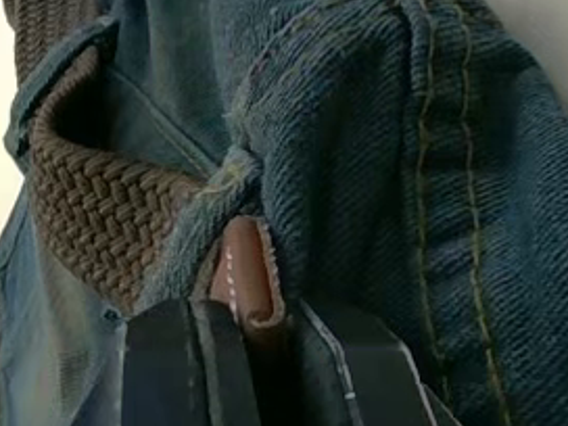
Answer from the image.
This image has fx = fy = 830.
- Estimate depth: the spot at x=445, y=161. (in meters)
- Around 0.105 meters.
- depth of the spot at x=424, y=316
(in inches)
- Around 3.9 inches.
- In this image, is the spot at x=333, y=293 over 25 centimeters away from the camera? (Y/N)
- N.
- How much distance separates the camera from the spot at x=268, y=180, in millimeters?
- Around 102 millimeters.
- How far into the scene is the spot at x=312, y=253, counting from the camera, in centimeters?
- Around 9.9 centimeters.
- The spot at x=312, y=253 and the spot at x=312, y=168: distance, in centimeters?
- Around 1.0 centimeters.
